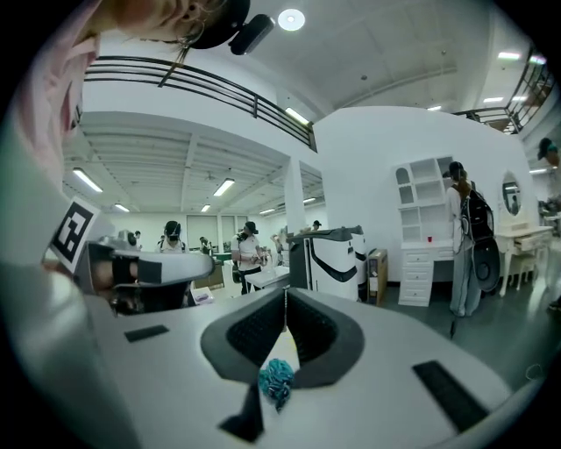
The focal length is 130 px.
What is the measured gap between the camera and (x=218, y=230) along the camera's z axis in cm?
545.0

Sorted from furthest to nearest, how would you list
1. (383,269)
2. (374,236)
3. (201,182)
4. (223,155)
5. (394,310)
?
(201,182), (223,155), (374,236), (383,269), (394,310)

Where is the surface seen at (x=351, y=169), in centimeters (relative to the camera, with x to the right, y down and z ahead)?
(122.6, -97.4, 218.3)

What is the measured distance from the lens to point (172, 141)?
145.1cm

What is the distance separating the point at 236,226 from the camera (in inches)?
215.56

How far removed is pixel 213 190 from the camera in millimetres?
3601

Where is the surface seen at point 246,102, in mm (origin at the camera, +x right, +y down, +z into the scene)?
(-659, -2072, 1756)

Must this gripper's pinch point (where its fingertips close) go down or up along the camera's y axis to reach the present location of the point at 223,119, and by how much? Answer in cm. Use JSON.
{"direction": "up", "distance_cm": 135.4}

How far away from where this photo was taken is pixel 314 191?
4.22 meters

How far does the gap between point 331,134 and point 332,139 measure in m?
0.14

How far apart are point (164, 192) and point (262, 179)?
114.02 inches

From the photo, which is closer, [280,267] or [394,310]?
[394,310]

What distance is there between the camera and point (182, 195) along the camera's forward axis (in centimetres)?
319.5

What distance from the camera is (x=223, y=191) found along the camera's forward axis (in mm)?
3078

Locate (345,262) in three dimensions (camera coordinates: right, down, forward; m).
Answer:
(0.567, 0.374, 1.145)

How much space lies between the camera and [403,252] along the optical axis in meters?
1.22

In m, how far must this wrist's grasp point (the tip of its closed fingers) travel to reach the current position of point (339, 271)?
1.18

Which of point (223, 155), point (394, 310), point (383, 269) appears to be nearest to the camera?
point (394, 310)

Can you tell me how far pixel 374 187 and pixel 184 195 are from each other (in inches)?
179.80

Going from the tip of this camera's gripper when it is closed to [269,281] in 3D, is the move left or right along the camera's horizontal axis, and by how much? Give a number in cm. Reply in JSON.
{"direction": "left", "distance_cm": 19.0}

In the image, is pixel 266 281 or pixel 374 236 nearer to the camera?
pixel 266 281

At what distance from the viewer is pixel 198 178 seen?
8.965 feet

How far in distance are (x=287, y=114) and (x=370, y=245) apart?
312.4 centimetres

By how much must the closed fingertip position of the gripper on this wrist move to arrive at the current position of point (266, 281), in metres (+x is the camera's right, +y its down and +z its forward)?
(-0.233, 0.681, 1.463)

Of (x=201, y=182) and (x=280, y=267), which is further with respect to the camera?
(x=201, y=182)

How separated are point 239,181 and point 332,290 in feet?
10.77

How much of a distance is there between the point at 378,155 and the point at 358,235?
141.3cm
